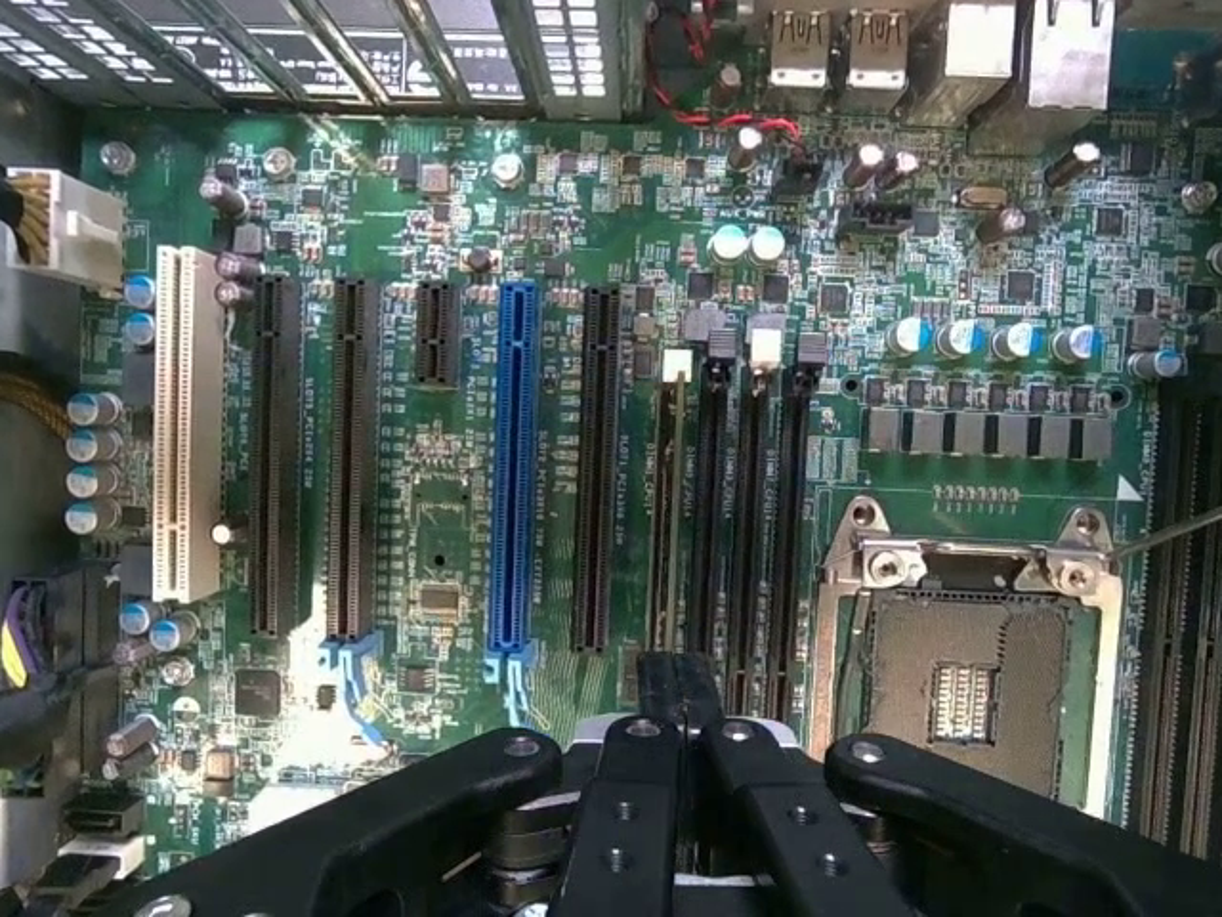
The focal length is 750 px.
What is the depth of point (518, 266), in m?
0.188
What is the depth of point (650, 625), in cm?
19.1
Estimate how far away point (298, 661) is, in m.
0.195
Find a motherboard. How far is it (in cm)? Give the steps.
Pixel: (541, 402)
Opposite edges: (117, 491), (1152, 491)
Size in pixels = 1152 - 117 = 1035 px
Physical size ~ 26.4 cm
Depth = focal length * physical size / size in pixels = 750 * 26.4 / 1035 = 19.1 cm
